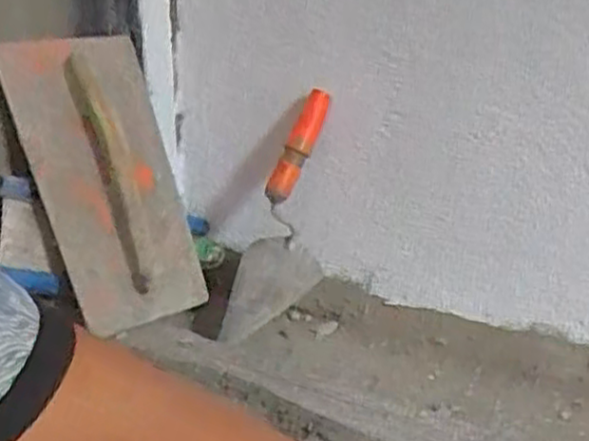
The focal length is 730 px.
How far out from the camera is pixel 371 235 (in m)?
0.894

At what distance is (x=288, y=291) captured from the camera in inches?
32.97

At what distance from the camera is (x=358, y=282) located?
92.1 centimetres

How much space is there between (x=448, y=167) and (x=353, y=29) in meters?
0.190

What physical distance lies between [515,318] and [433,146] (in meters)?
0.222

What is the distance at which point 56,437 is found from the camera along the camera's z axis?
24.8 centimetres

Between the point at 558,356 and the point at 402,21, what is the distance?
42.3 cm

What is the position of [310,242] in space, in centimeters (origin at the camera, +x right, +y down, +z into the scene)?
(2.0, 2.8, 93.3)

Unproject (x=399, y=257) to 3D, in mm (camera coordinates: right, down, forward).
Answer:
(129, 45, 888)

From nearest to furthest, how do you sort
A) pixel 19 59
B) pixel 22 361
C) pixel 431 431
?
pixel 22 361, pixel 431 431, pixel 19 59

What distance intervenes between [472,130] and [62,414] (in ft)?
2.064

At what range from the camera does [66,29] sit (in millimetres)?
809

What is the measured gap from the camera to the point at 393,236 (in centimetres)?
88.4

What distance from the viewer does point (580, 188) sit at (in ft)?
2.481

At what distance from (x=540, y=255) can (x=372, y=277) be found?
0.210 metres

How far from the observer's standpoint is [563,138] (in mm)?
744

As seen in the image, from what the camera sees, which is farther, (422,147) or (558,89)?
(422,147)

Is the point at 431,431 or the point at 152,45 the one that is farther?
the point at 152,45

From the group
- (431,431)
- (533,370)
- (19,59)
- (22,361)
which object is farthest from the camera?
(533,370)

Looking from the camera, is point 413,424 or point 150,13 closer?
point 413,424

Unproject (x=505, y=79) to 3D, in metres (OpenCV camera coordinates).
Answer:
(0.215, -0.144, 0.732)

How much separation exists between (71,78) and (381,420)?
45.8 cm

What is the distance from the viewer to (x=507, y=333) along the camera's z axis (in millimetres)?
846
